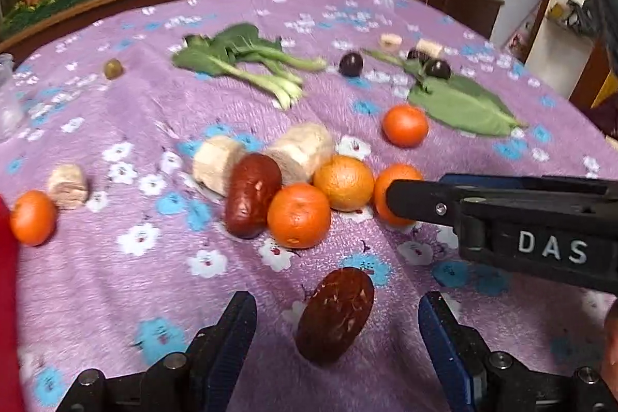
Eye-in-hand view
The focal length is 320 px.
Would a 1.2 cm slot accommodate the brown date widthwise? No.
Estimate the distance from the camera to the brown date. Report lengths in centimeters. Approximately 12.2 cm.
What is the depth value of the cloth? Report lengths in centimeters. Approximately 13.9 cm.
What is the distance between the brown date located at (335, 316) and the cloth located at (132, 279), measured point to point? Report lengths in centimeters. Approximately 10.8 cm.
